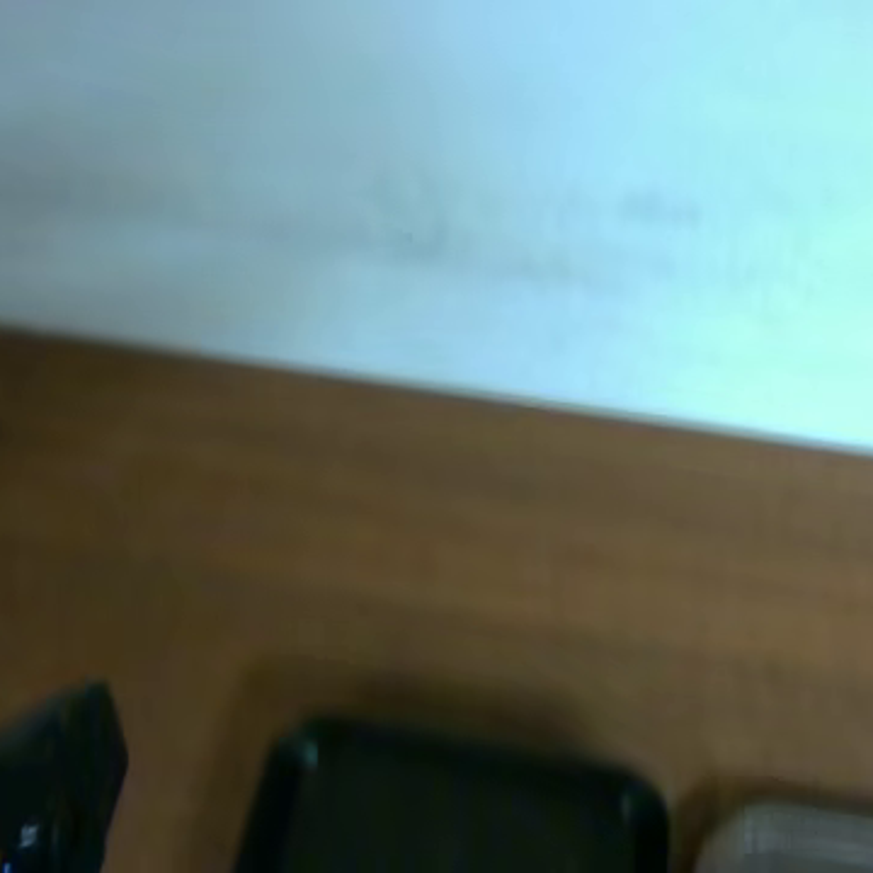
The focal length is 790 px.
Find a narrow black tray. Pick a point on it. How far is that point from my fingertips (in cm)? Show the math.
Where the fingertips would meet: pixel (506, 717), depth ≈ 9.5 cm
Narrow black tray: pixel (384, 799), depth ≈ 38.6 cm
Ahead = object depth − fingertip depth = 38.6 − 9.5 = 29.1 cm
Right of the fingertips ≈ -6.3 cm
Down from the fingertips ≈ 14.4 cm
Straight-line distance = √(ahead² + right² + down²) = √(29.1² + (-6.3)² + 14.4²) = 33.1 cm
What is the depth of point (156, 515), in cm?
47.3
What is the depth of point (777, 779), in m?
0.397
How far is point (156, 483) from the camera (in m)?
0.484
